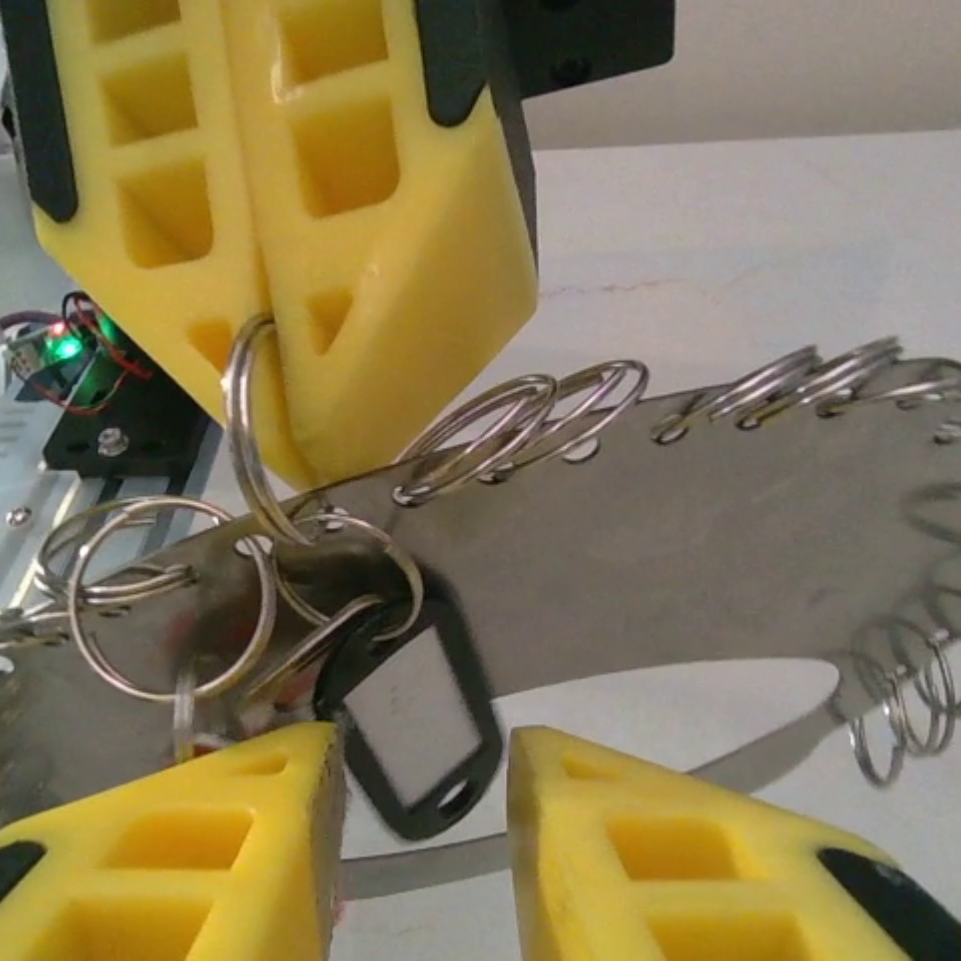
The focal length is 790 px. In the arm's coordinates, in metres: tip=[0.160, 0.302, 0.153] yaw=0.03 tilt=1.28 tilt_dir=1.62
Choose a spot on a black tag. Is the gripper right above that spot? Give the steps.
Black tag: pixel (399, 701)
Going straight down, the gripper lands: below the picture
Gap right in the picture: about -0.003 m
Gap up in the picture: about 0.007 m
Picture right, in the arm's axes = (cos(yaw), sin(yaw)) = (cos(0.03), sin(0.03)) = (1.000, 0.030)
Picture up, in the arm's axes = (-sin(yaw), cos(yaw)) = (-0.030, 1.000)
Move = gap right * picture right + gap up * picture up = -0.003 * (1.000, 0.030) + 0.007 * (-0.030, 1.000) = (-0.003, 0.007) m
Goal = tip + move = (0.160, 0.302) + (-0.003, 0.007) = (0.157, 0.309) m
Distance to move = sqrt((-0.003)^2 + 0.007^2) = 0.008 m
Lined up (within 0.02 m)? 0.008 < 0.02, so yes
